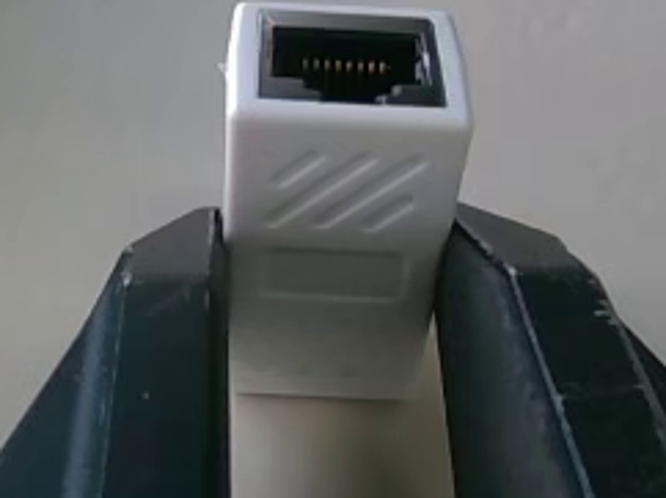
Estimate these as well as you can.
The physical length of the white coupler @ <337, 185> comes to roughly 3.7 centimeters.
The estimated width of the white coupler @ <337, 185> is 1.9 centimeters.
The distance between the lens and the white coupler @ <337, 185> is 8.9 centimeters.
